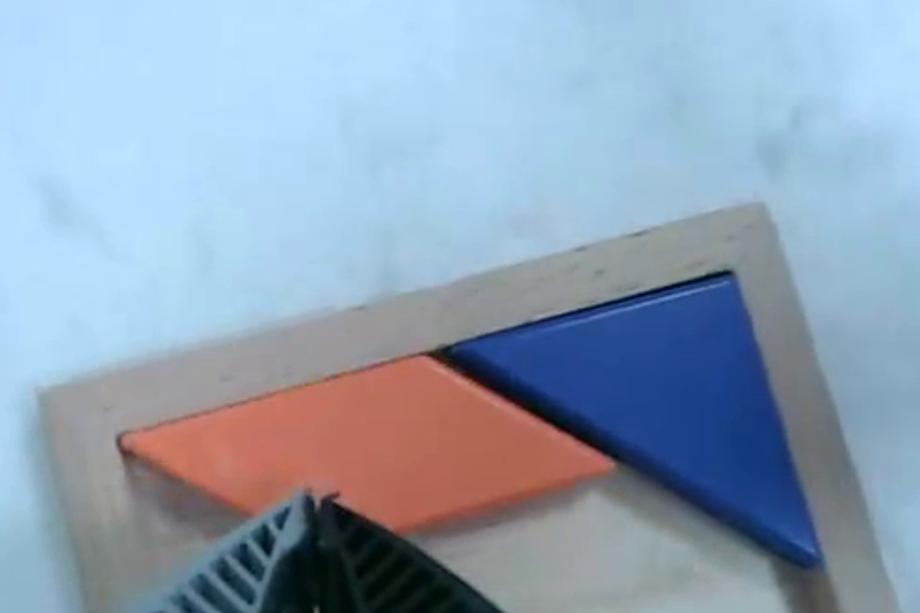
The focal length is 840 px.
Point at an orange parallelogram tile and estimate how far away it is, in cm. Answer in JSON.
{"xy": [417, 446], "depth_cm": 12.7}
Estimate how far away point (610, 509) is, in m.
0.137
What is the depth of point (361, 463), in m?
0.127
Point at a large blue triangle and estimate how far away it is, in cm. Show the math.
Location: (657, 378)
Endpoints: (630, 463), (736, 282)
Span in the image = sqrt((736 - 630)^2 + (463 - 282)^2) = 210 px
Actual span: about 3.4 cm
Depth = focal length * actual span / span in the image = 840 * 3.4 / 210 = 13.6 cm
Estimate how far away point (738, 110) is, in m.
0.150
